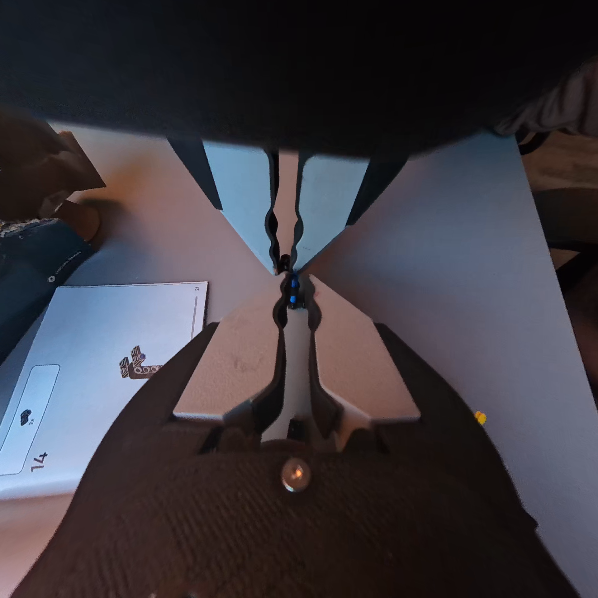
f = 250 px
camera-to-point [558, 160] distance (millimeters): 1316
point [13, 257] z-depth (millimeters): 141
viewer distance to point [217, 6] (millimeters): 22
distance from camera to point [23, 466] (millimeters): 131
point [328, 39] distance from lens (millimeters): 23
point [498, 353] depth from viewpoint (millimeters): 169
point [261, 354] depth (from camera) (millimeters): 82
